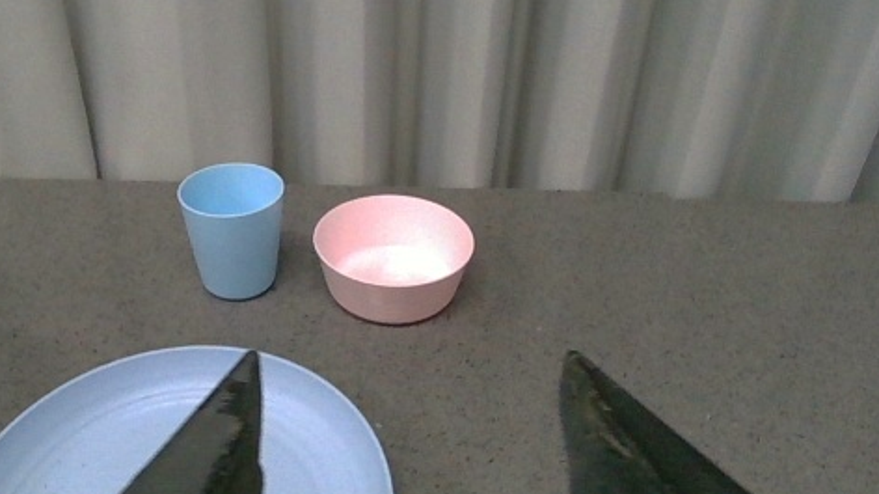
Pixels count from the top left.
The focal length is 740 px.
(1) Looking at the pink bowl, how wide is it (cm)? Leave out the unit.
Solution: 11.4
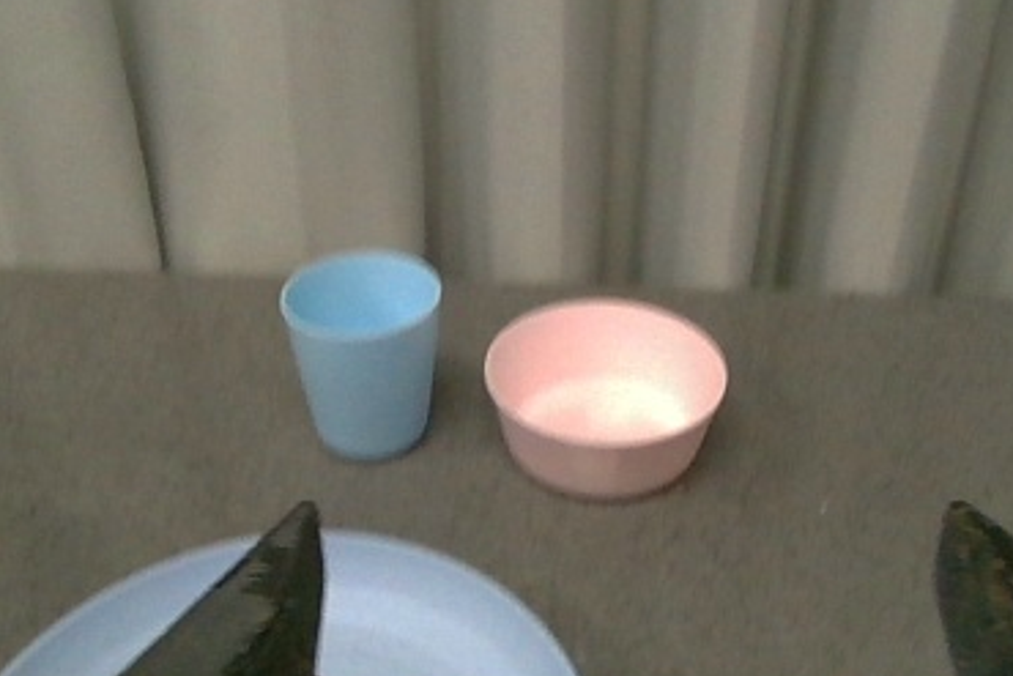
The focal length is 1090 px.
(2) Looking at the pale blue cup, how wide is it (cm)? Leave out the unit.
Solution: 6.6
